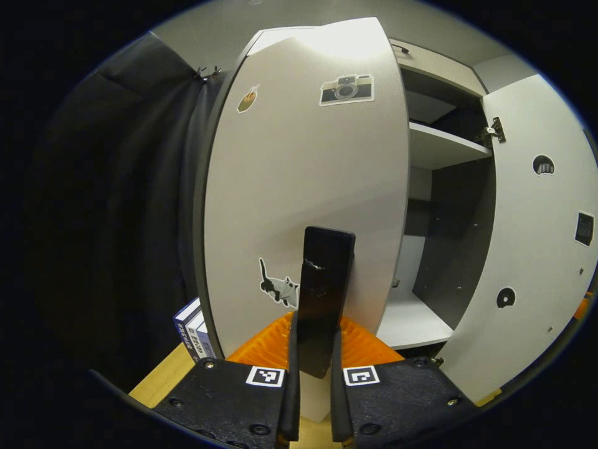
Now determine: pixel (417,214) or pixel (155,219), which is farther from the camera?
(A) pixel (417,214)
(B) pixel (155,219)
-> B
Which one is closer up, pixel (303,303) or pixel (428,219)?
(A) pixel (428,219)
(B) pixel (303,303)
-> B
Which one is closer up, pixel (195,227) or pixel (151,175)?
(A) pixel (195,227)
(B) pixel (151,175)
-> A
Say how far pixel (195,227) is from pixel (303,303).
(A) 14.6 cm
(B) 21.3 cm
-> B
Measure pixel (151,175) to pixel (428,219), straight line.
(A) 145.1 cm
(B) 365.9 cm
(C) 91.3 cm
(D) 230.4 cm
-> C
